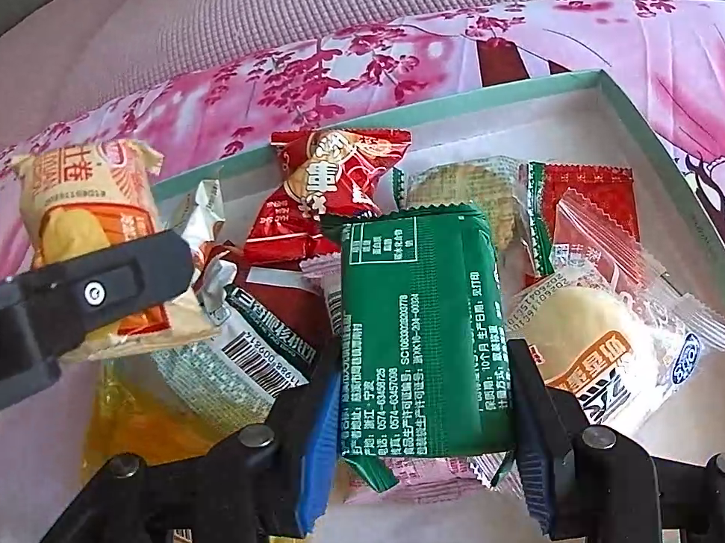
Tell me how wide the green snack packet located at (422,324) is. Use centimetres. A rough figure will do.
4

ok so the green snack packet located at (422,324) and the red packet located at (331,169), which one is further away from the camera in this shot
red packet

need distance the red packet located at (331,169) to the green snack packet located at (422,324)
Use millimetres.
107

